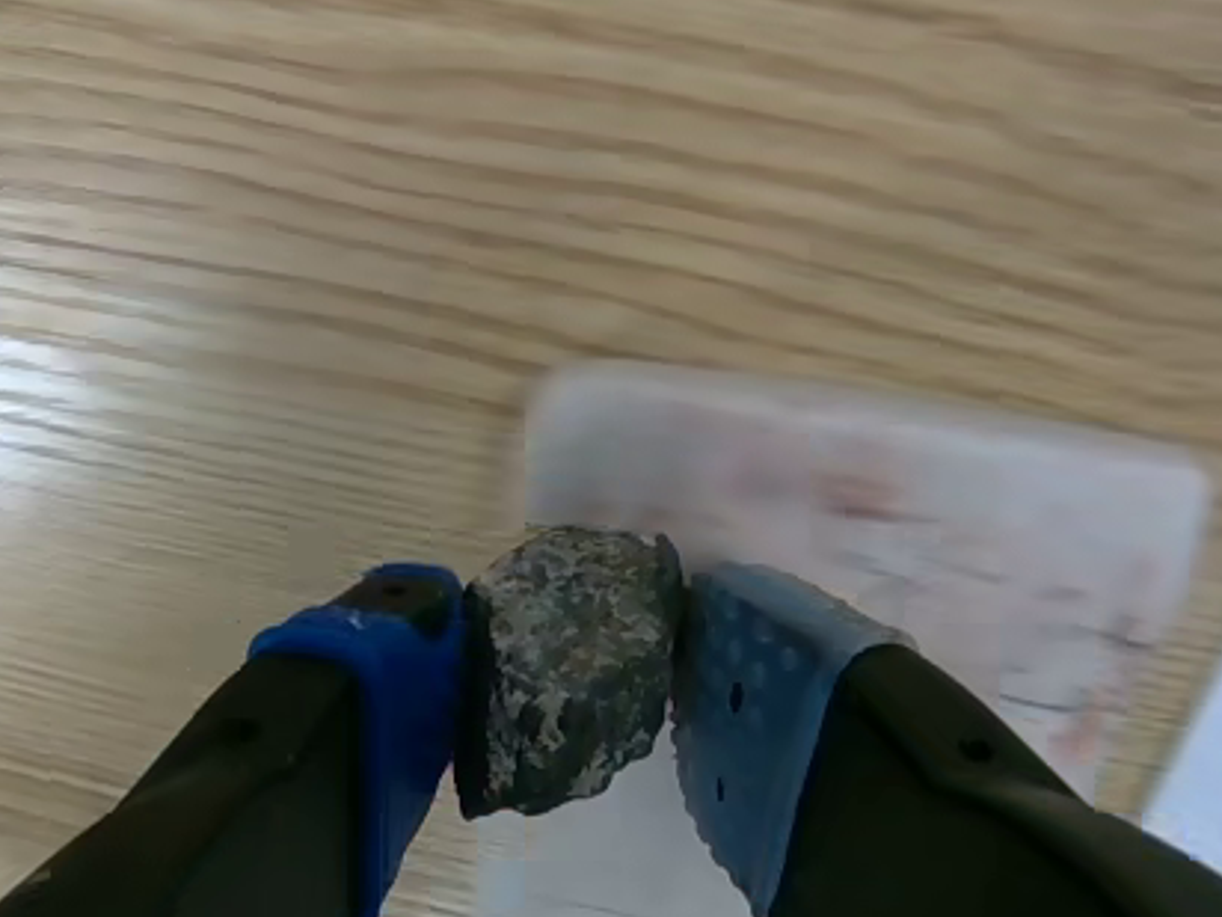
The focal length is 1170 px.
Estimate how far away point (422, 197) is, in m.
0.110
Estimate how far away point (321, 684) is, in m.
0.108
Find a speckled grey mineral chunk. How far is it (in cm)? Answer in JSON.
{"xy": [579, 612], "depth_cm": 12.3}
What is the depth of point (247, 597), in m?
0.139
